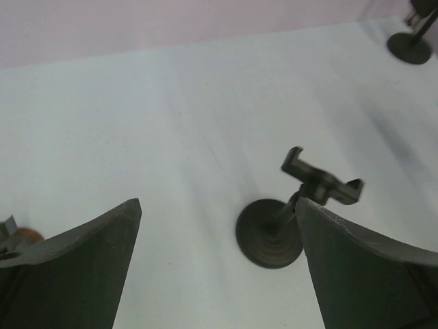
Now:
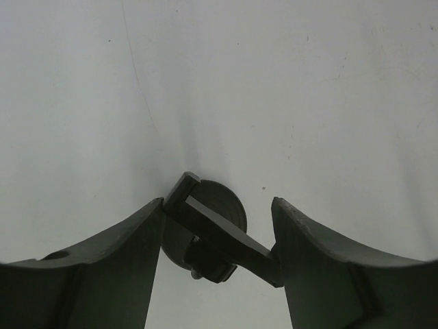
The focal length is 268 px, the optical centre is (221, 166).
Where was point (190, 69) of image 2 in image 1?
[238, 126]
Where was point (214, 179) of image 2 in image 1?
[272, 198]
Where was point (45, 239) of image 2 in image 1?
[154, 255]
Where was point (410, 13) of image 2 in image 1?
[379, 75]
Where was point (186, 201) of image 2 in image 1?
[298, 159]
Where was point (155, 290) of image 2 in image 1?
[244, 288]
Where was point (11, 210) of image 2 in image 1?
hidden
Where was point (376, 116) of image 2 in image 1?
[377, 142]
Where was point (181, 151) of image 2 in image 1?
[244, 181]
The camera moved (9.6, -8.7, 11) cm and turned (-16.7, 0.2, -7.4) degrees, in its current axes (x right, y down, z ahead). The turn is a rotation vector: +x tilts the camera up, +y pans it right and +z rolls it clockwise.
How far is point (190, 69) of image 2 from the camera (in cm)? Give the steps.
Match in image 1: (238, 126)
Lens distortion: small
With the camera's turn undone = (238, 126) rotated by (16.7, -0.2, 7.4) degrees = (249, 43)
Shift in x = 249 - 190 = 59 px
Pixels from centre = 249 - 221 = 28 px
Depth = (focal length · move right - pixels from centre · move ahead) / shift = (268 · 9.6 - 28 · 11) / 59 = (2572.8 - 308) / 59 = 2264.8 / 59 = 38.4 cm
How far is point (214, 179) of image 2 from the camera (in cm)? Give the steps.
Match in image 1: (272, 198)
Lens distortion: small
With the camera's turn undone = (272, 198) rotated by (16.7, -0.2, 7.4) degrees = (272, 126)
Shift in x = 272 - 214 = 58 px
Pixels from centre = 272 - 221 = 51 px
Depth = (focal length · move right - pixels from centre · move ahead) / shift = (268 · 9.6 - 51 · 11) / 58 = (2572.8 - 561) / 58 = 2011.8 / 58 = 34.7 cm
